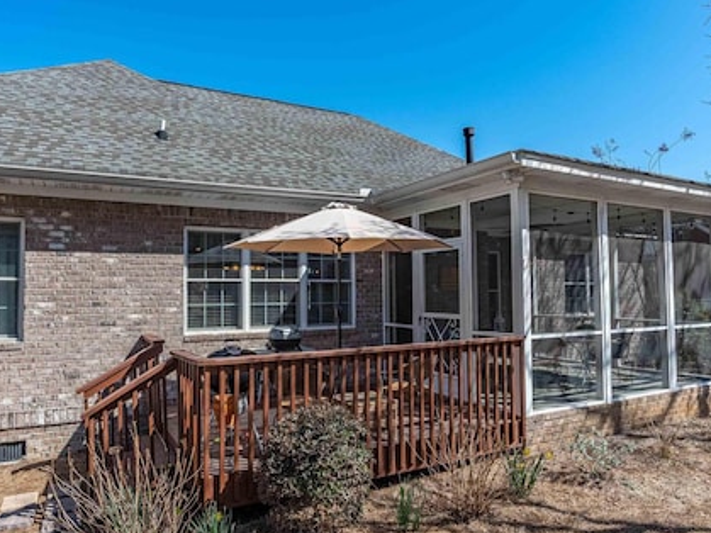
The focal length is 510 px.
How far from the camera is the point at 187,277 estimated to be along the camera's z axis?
703cm

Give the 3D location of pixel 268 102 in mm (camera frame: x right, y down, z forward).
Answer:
(-2104, -3919, 12130)

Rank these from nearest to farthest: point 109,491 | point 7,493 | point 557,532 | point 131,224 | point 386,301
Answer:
point 109,491, point 557,532, point 7,493, point 131,224, point 386,301

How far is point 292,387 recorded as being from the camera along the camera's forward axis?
4331 mm

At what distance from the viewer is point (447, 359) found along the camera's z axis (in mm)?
5827

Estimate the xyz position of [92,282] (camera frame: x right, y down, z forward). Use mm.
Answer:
(-3423, 209, 6330)

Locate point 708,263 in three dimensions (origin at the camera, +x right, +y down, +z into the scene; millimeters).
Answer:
(5446, -30, 8355)

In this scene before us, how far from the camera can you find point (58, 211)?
243 inches

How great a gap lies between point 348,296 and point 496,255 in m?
2.65

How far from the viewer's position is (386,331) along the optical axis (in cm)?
835

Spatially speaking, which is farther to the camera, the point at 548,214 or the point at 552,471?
the point at 548,214

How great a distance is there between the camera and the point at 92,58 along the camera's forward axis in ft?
33.4

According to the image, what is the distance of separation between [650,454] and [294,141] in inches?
299

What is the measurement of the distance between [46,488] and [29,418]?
44.7 inches

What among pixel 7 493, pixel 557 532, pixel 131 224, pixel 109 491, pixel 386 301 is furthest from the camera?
pixel 386 301

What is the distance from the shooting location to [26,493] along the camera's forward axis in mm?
4895

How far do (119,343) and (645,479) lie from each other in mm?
6286

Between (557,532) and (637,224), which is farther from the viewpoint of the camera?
(637,224)

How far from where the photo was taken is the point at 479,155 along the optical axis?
1333 cm

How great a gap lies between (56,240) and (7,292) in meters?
0.86

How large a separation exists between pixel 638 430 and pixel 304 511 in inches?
213

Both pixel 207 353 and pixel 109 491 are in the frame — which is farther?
pixel 207 353

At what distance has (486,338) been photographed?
6056 mm
